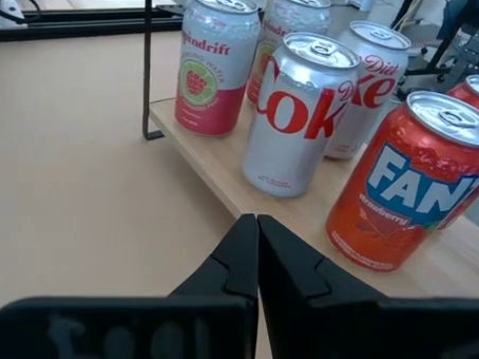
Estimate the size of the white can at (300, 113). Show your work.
Actual size ≈ 12.8 cm
Edges: (279, 196), (321, 36)
Size in pixels = √((321 - 279)² + (196 - 36)²) = 165 px
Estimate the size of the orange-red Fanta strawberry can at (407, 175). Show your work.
Actual size ≈ 12.5 cm
Edges: (339, 248), (473, 107)
Size in pixels = √((473 - 339)² + (248 - 107)²) = 195 px
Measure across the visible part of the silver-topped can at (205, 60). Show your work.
Actual size ≈ 6.2 cm
Edges: (181, 57), (250, 67)
Size in pixels = √((250 - 181)² + (67 - 57)²) = 70 px
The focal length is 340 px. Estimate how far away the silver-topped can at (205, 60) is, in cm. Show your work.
Depth = focal length × actual size / size in pixels = 340 × 6.2 / 70 = 30.1 cm
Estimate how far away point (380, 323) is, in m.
0.037
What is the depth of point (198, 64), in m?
0.297
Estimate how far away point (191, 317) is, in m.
0.034
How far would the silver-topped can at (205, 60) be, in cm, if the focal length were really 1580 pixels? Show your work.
Depth = focal length × actual size / size in pixels = 1580 × 6.2 / 70 = 139.9 cm
